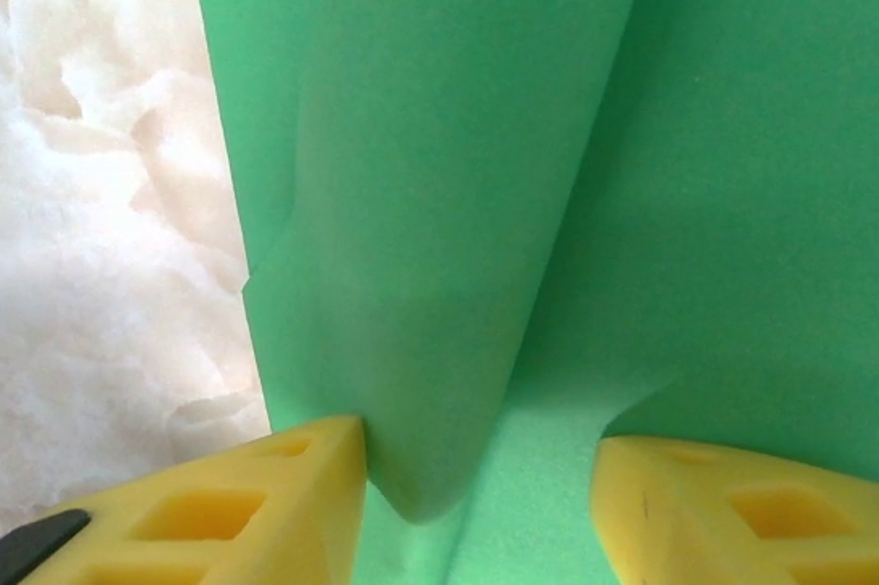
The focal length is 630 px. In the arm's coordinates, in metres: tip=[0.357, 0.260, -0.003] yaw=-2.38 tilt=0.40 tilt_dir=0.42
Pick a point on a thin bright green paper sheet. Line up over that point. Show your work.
Thin bright green paper sheet: at (426, 10)
Going straight down, the gripper lands at: (498, 444)
Offset right in the picture ≈ -0.005 m
Offset up in the picture ≈ 0.061 m
Picture right, in the arm's axes = (cos(yaw), sin(yaw)) = (cos(-2.38), sin(-2.38)) = (-0.724, -0.690)
Picture up, in the arm's axes = (-sin(yaw), cos(yaw)) = (0.690, -0.724)
Move = offset right * picture right + offset up * picture up = -0.005 * (-0.724, -0.690) + 0.061 * (0.690, -0.724) = (0.046, -0.041) m
Target = tip + move = (0.357, 0.260) + (0.046, -0.041) = (0.403, 0.219) m
Length of the move = sqrt(0.046^2 + (-0.041)^2) = 0.062 m
Already lined up (within 0.02 m)? 0.062 >= 0.02, so no
